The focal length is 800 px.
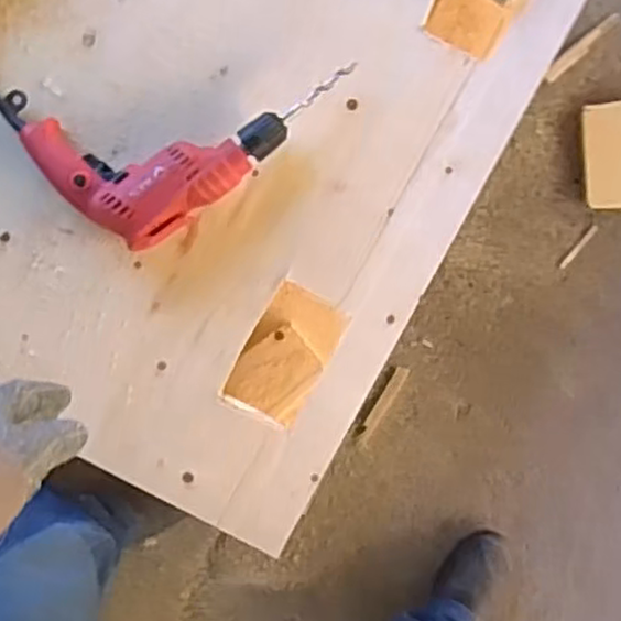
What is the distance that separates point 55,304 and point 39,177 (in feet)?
0.484

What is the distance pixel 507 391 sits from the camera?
1163 mm

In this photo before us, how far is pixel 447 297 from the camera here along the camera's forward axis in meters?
1.161

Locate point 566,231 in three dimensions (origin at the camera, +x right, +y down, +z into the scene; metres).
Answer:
(0.375, -0.115, 1.146)

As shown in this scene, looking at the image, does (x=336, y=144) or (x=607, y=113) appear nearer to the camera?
(x=336, y=144)

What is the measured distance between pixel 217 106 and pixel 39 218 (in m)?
0.247

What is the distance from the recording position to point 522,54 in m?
0.907

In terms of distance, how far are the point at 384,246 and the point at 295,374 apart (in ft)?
0.688

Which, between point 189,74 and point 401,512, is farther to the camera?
point 401,512

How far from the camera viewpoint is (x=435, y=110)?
0.926m

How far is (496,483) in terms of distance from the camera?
1175 millimetres

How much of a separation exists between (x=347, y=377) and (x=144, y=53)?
0.445m

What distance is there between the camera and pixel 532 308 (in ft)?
3.783

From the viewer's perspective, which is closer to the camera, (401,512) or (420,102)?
(420,102)

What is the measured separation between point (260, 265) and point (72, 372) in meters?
0.255

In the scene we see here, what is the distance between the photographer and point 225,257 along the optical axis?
0.940 meters

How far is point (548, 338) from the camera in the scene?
3.788 feet

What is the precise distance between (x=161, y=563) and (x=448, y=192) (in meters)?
0.680

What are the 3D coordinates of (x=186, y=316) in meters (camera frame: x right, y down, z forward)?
(-0.145, 0.007, 0.948)

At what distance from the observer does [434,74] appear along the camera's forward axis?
925mm

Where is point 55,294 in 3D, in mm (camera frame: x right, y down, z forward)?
(-299, -19, 954)
